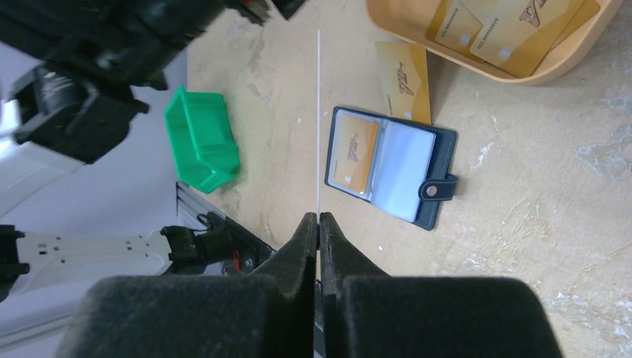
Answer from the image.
What does the yellow VIP credit card @ x=356, y=130 measure lengthwise, in inches? Answer: about 3.4 in
Which object has the greater depth, the yellow VIP credit card @ x=356, y=130 or the card holder @ x=435, y=192? Answer: the yellow VIP credit card
